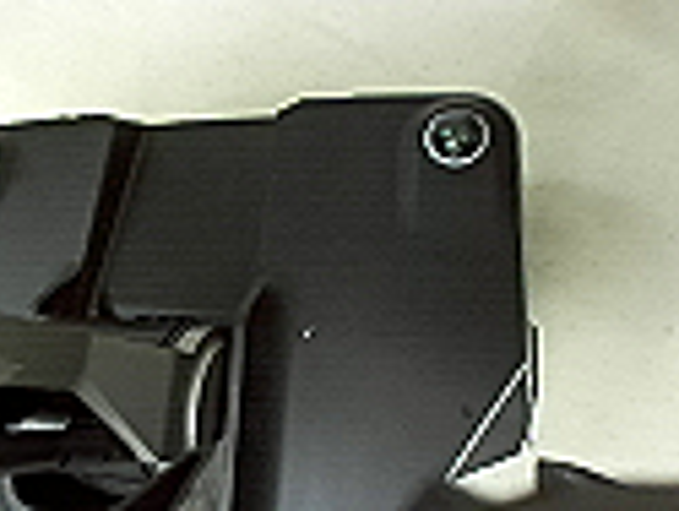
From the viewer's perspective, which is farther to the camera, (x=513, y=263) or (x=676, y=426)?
(x=676, y=426)

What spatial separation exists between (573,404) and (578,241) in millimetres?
217

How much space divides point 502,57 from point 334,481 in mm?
657

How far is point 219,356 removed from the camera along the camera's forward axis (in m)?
0.38

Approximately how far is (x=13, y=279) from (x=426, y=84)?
0.62 meters

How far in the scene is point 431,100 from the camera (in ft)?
1.49

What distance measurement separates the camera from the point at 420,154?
17.30 inches

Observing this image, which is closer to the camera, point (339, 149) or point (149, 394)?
point (149, 394)

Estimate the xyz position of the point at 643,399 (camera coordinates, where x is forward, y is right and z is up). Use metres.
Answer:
(0.658, 0.387, -0.185)

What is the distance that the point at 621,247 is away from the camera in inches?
27.11

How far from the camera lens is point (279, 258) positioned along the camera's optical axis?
0.43 m

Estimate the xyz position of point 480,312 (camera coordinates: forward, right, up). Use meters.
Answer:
(0.406, 0.113, -0.046)

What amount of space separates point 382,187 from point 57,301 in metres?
0.35

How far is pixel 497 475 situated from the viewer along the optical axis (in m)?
0.37

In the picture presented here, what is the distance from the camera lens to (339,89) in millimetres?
784

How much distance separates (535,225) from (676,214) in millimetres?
178

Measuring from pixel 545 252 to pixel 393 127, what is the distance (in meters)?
0.36

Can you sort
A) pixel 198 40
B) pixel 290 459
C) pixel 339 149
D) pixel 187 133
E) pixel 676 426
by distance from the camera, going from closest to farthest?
1. pixel 290 459
2. pixel 339 149
3. pixel 187 133
4. pixel 676 426
5. pixel 198 40

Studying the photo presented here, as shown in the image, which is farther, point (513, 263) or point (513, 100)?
point (513, 100)

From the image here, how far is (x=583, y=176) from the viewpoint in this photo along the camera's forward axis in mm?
712

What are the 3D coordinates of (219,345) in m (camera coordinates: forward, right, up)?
(0.384, -0.095, -0.071)

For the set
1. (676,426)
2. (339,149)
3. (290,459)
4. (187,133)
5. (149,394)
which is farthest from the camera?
(676,426)

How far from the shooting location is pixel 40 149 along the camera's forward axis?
21.09 inches
